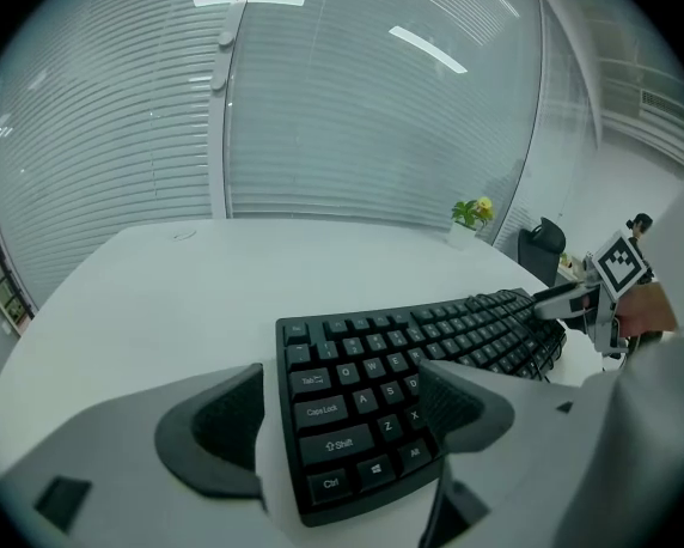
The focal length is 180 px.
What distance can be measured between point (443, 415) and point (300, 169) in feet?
1.503

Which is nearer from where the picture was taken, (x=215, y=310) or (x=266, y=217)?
(x=215, y=310)

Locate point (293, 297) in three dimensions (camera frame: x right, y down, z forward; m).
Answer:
(-0.068, 0.033, 0.245)

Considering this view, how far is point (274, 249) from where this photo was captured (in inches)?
12.87

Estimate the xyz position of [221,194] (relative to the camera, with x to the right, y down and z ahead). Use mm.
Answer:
(-264, -176, 336)

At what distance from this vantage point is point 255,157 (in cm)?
33.1

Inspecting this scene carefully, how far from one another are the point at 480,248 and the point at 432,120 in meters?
0.478

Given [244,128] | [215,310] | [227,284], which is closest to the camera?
[215,310]

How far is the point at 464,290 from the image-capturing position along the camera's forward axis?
1.116 ft

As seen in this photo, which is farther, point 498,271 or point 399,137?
point 498,271

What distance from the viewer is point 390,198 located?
0.476 meters

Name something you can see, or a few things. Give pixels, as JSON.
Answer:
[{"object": "keyboard", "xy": [364, 418]}]

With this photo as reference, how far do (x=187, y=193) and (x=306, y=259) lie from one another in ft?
1.053

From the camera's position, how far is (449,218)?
0.589 metres

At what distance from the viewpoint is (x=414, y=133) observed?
1.286 feet

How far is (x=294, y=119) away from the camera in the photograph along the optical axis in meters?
0.312

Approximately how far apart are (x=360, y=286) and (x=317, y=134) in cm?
34.7

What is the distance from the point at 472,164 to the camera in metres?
0.493
